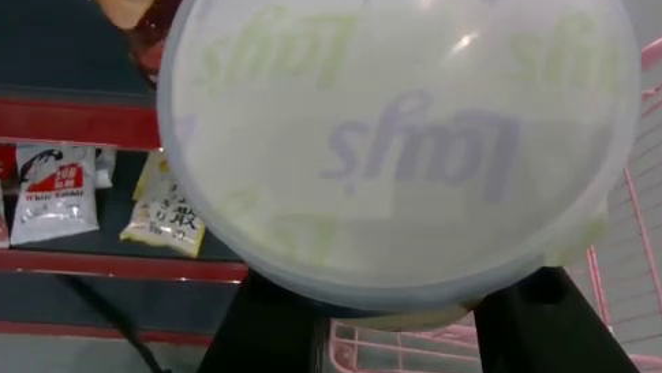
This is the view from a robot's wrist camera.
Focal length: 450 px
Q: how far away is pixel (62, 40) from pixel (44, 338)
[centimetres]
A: 101.8 cm
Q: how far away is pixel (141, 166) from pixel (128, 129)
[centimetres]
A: 48.6 cm
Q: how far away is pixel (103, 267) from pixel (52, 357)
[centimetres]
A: 54.1 cm
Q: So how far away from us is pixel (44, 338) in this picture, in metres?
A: 1.152 m
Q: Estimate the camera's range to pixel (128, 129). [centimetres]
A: 37.8 cm
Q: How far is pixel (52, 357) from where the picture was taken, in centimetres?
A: 113.5 cm
